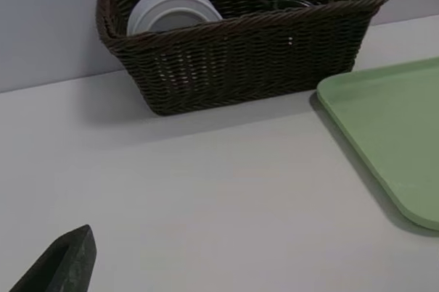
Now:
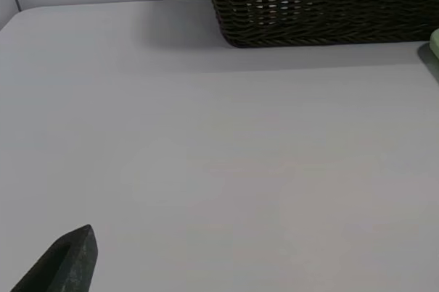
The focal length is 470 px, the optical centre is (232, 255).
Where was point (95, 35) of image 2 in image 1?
[38, 118]
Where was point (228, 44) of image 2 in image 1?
[155, 114]
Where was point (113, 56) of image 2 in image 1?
[57, 137]
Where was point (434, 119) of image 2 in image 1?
[322, 161]
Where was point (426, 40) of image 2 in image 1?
[314, 89]
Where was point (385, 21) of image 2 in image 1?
[278, 79]
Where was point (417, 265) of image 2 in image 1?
[311, 283]
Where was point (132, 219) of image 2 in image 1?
[96, 281]
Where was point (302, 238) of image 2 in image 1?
[227, 276]
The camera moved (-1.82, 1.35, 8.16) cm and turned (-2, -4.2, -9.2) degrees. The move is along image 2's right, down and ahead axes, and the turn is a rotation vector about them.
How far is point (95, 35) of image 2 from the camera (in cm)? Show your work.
In image 1: (38, 118)
Lens distortion: small
Corrected for the turn = (38, 118) rotated by (2, 4.2, 9.2) degrees = (100, 78)
Disparity in y = 78 - 35 = 43 px
Pixels from centre = 78 - 255 = -177 px
Depth = (focal length * move down - pixels from centre * move ahead) / disparity = (470 * 1.35 - (-177) * 8.16) / 43 = (634.5 - (-1444.32)) / 43 = 2078.82 / 43 = 48.3 cm
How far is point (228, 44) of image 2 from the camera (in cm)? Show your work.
In image 1: (155, 114)
Lens distortion: small
Corrected for the turn = (155, 114) rotated by (2, 4.2, 9.2) degrees = (214, 89)
Disparity in y = 89 - 44 = 45 px
Pixels from centre = 89 - 255 = -166 px
Depth = (focal length * move down - pixels from centre * move ahead) / disparity = (470 * 1.35 - (-166) * 8.16) / 45 = (634.5 - (-1354.56)) / 45 = 1989.06 / 45 = 44.2 cm
